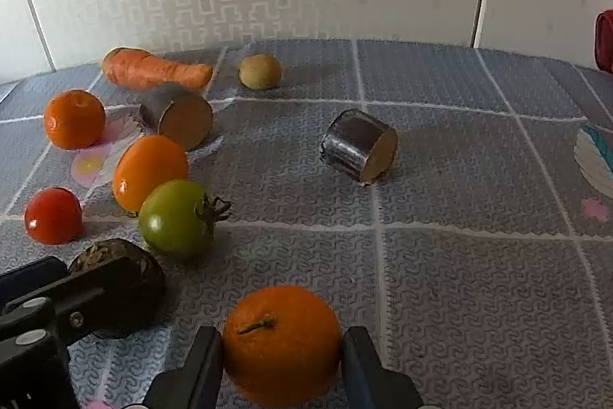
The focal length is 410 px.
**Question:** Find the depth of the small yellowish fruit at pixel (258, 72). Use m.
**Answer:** around 0.253 m

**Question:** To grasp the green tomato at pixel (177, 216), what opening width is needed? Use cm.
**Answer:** around 3.3 cm

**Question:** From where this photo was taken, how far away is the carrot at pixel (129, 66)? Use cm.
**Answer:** around 26.6 cm

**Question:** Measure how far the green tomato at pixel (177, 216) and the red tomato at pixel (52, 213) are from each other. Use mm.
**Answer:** around 72 mm

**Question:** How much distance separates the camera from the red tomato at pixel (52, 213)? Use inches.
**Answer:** around 6.9 in

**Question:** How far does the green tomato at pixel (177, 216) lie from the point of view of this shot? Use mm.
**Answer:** around 161 mm

